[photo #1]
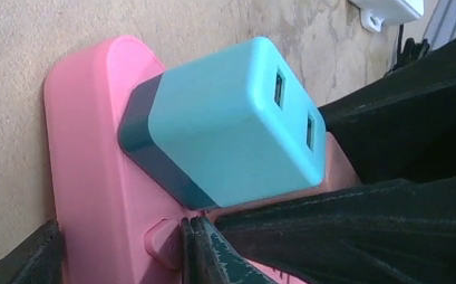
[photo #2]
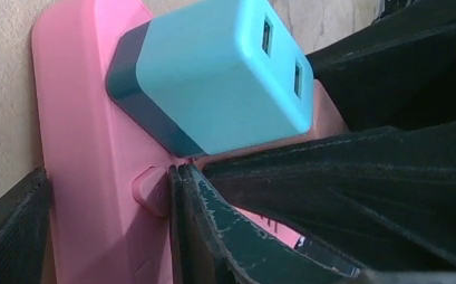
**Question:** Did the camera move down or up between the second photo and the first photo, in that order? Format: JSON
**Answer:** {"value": "up"}

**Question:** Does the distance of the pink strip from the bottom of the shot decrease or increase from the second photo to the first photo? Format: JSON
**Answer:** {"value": "decrease"}

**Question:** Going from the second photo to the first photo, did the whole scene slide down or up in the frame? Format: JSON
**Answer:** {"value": "down"}

